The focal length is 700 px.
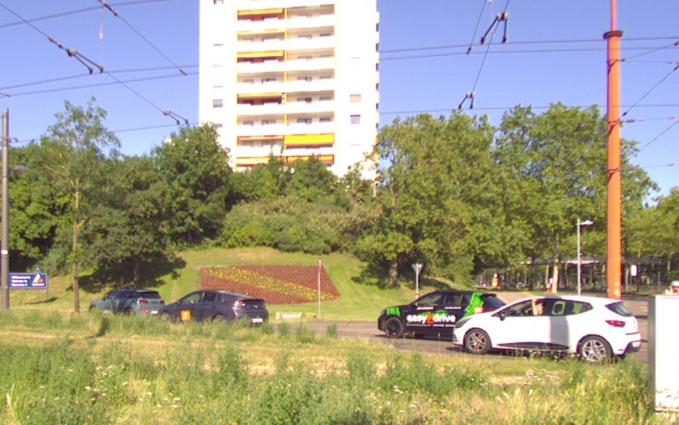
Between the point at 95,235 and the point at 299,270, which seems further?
the point at 299,270

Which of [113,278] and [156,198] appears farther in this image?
[113,278]

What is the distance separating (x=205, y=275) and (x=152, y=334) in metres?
30.4

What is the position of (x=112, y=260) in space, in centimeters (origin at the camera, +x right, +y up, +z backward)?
(-1383, -277, -4125)

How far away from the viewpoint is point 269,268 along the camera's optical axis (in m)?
50.0

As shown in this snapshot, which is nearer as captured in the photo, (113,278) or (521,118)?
(113,278)

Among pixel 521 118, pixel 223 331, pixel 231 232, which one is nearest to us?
pixel 223 331

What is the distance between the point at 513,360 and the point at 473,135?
6718cm

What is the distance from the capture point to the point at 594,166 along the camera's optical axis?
2880 inches

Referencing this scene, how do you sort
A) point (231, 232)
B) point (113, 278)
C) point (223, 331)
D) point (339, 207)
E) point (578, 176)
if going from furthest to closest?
point (578, 176) → point (339, 207) → point (231, 232) → point (113, 278) → point (223, 331)

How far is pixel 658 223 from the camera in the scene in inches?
3326

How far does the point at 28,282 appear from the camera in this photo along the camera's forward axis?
43.0 m

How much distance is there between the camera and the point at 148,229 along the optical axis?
43828mm

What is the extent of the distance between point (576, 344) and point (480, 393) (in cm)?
710

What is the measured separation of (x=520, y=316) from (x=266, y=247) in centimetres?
3886

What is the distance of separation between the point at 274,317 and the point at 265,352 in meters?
6.83

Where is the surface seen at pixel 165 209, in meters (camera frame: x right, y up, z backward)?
(-11.60, 0.20, -45.80)

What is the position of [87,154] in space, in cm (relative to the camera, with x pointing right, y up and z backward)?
(-856, 193, -2306)

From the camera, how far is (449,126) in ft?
253

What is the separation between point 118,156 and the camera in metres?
24.7

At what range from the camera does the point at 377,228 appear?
47247 mm

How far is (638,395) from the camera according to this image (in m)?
7.90

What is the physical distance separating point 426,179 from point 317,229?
10.2 m
